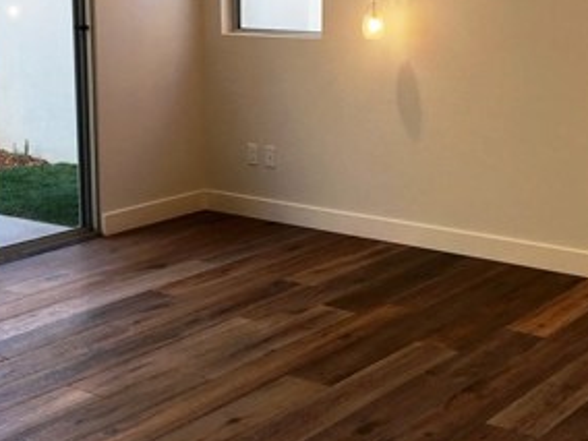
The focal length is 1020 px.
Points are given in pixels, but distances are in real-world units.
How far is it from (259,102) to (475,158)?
1.36 m

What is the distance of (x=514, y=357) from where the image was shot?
3765 millimetres

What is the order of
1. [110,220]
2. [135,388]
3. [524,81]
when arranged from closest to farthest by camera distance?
[135,388] → [524,81] → [110,220]

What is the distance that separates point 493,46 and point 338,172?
3.78 feet

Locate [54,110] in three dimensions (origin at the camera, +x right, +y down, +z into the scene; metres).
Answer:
(-1.23, -0.57, 5.24)

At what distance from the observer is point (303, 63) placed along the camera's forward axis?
544 cm

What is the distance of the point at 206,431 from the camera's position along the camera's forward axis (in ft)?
10.5

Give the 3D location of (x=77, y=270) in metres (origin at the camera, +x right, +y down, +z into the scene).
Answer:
(-1.03, 0.23, 4.89)

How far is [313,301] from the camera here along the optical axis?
14.5ft

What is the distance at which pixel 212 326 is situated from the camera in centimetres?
412

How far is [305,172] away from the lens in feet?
18.4

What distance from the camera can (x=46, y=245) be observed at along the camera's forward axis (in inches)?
206

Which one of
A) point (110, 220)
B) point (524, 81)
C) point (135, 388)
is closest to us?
point (135, 388)

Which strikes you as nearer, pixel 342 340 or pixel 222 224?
pixel 342 340

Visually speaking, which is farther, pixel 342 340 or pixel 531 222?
pixel 531 222

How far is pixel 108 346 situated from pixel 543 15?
239 cm

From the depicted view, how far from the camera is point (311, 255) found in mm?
5104

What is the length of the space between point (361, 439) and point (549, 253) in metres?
1.99

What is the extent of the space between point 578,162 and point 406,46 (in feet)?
3.39

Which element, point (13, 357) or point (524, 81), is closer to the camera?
point (13, 357)

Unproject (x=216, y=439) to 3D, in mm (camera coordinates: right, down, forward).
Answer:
(-234, 659, 3146)

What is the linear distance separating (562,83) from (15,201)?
8.93 feet

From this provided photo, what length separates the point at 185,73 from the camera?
578 centimetres
